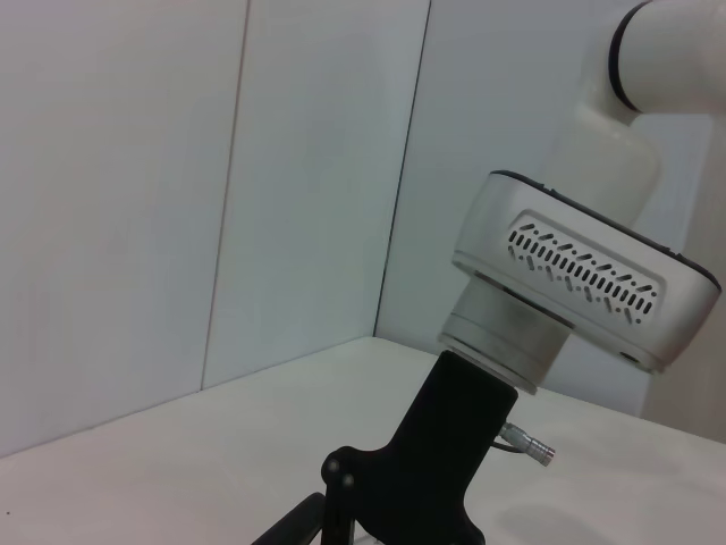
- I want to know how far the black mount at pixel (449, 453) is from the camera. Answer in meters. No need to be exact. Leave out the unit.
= 0.30
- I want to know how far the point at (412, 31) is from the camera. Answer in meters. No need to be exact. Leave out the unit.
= 0.94
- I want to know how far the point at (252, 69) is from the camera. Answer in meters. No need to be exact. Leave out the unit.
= 0.66
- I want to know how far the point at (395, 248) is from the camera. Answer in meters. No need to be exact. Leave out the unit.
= 1.03
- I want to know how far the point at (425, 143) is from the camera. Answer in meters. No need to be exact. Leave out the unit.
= 1.00
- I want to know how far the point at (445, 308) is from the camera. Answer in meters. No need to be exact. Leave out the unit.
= 1.01
